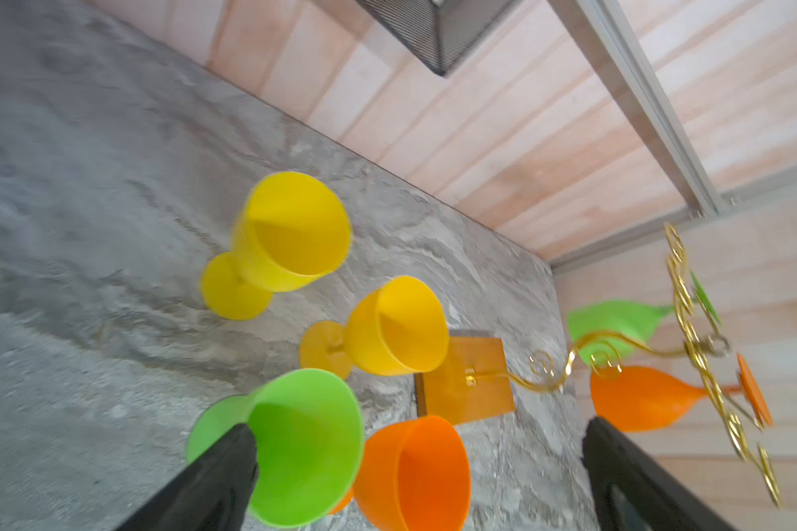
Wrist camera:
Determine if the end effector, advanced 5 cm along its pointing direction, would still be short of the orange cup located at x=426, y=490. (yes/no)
yes
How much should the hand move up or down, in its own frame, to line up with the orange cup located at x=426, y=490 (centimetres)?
down by 23.2 cm
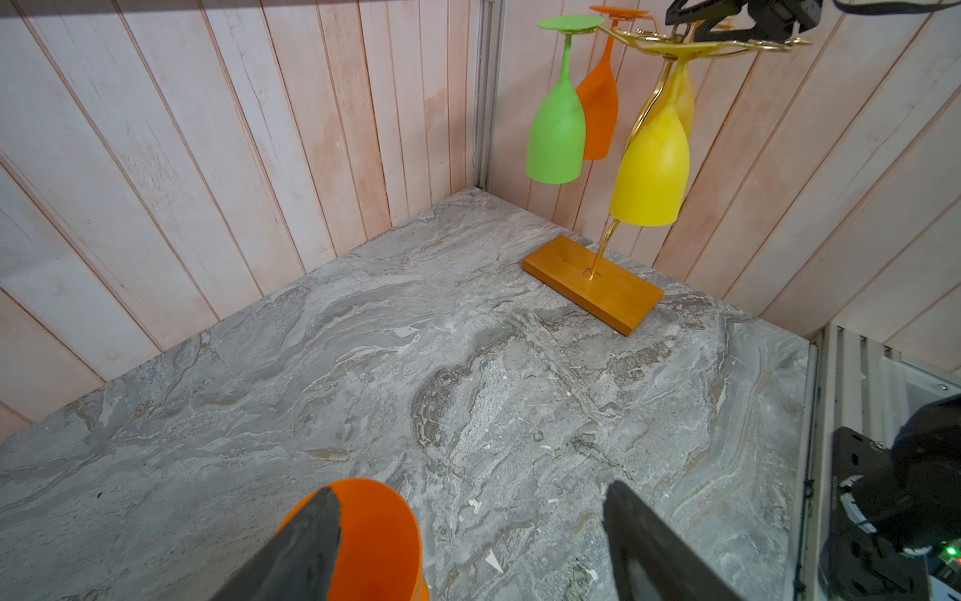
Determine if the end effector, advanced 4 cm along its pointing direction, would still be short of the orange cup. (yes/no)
yes
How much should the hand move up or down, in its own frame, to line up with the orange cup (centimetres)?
down by 11.0 cm
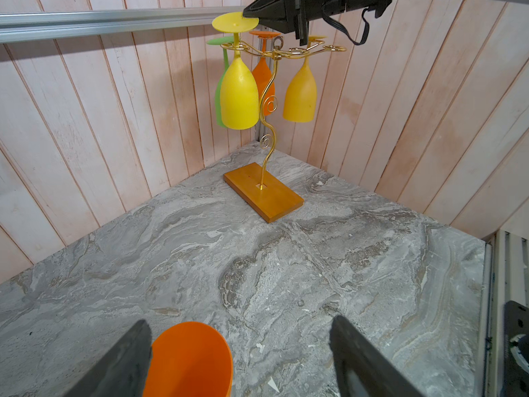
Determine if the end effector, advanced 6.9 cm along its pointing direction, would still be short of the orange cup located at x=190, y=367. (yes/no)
yes
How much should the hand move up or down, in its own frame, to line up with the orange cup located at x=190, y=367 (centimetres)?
down by 18.1 cm
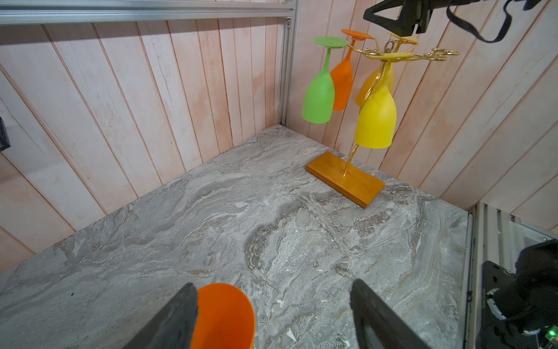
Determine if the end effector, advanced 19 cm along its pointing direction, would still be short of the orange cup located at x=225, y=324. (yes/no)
no
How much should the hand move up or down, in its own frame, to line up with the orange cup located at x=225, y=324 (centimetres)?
down by 16.9 cm
